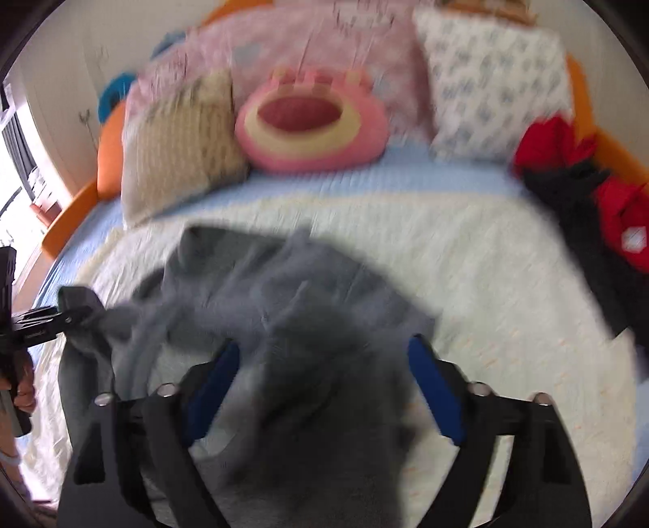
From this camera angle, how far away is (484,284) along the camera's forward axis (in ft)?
0.795

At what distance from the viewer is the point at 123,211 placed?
51.2cm

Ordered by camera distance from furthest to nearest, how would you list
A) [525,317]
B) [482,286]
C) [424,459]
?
[482,286] > [525,317] > [424,459]

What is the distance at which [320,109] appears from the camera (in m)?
0.405

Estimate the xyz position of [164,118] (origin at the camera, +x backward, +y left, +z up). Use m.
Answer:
(-0.431, 0.391, 0.367)

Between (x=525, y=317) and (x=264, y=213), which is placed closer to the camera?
(x=525, y=317)

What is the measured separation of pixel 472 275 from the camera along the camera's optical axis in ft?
0.839

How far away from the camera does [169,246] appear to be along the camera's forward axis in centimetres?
41.5

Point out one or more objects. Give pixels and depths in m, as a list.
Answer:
- sweater [264,284]: 0.254 m

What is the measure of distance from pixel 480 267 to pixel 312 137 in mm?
360

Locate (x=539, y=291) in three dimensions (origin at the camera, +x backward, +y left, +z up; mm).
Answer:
(-213, -254, -26)

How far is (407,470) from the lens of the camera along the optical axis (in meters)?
0.142

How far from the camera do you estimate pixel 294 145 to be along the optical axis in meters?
0.434

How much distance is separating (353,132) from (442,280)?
32.5cm

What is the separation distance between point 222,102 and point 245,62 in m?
0.136

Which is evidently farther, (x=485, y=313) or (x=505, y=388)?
(x=485, y=313)

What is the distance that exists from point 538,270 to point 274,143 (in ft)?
1.628

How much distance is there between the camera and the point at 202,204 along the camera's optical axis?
0.519 meters
